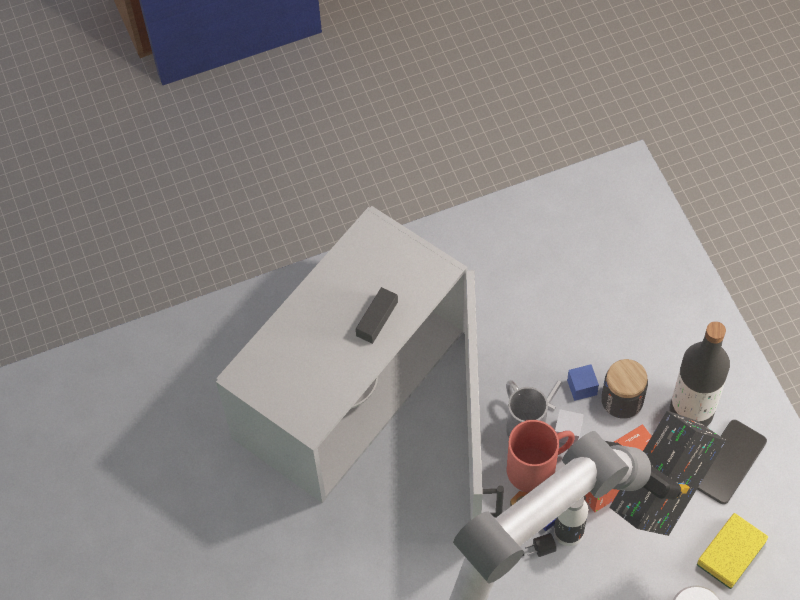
Query: In this picture, how far from the camera is the bottle seen at (x=571, y=524)? Answer in m.
Result: 2.72 m
Query: Depth of the jar seen at (x=624, y=388) from the viewer? Answer in m.
Result: 2.83 m
Query: What's the depth to the sponge seen at (x=732, y=550)? Answer in m.
Result: 2.77 m
